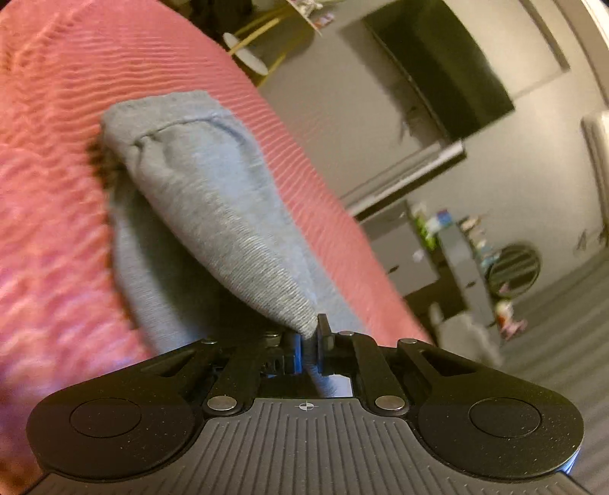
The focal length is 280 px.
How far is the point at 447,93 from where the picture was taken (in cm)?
145.6

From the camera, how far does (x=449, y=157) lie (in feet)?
4.764

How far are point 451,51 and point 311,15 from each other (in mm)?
926

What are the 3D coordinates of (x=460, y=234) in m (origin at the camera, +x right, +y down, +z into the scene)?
(1.002, -0.120, 1.627)

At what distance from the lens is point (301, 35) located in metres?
1.547

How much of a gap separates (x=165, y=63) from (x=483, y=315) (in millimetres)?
2031

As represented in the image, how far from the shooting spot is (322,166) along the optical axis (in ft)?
6.544

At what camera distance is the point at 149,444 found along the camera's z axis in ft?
0.143

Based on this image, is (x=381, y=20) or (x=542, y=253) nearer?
(x=381, y=20)

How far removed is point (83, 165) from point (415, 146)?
1979 millimetres

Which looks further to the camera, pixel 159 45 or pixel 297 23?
pixel 297 23

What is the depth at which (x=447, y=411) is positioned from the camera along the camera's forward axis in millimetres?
54

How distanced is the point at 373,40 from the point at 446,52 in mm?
500

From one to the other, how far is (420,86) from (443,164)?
549 mm

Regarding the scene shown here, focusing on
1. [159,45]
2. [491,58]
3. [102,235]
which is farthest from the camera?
[491,58]

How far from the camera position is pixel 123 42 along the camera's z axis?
0.222 meters

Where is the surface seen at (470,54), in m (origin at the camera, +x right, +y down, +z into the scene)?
(1.082, -1.296, 1.272)

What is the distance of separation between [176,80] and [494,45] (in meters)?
2.095

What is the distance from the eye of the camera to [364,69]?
1.617m

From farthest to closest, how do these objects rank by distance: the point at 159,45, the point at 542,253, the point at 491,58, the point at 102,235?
the point at 542,253, the point at 491,58, the point at 159,45, the point at 102,235

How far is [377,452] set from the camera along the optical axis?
4.7 cm

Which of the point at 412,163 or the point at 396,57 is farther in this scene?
the point at 412,163

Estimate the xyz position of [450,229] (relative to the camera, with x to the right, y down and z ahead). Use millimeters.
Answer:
(983, -159, 1733)
